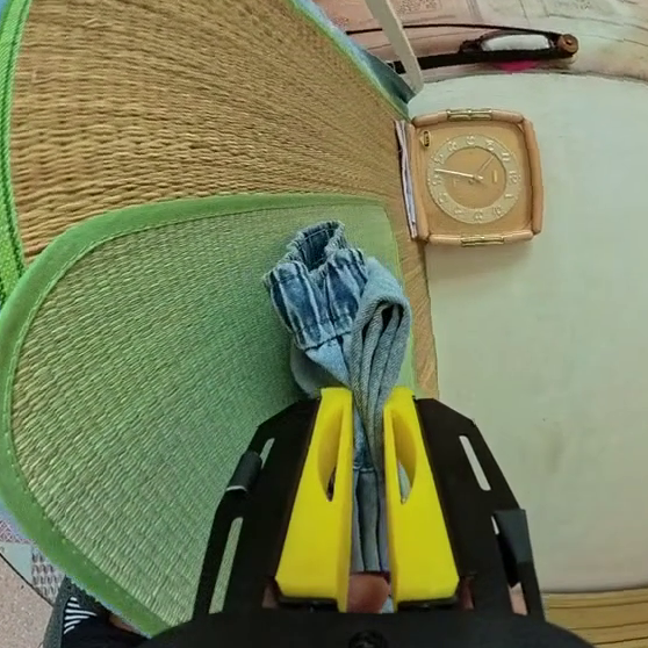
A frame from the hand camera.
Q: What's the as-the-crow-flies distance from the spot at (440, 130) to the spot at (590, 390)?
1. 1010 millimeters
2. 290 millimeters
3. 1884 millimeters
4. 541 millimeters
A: 1
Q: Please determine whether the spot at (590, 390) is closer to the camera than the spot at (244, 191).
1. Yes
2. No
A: 2
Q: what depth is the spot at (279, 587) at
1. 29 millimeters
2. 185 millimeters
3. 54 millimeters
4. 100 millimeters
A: 3
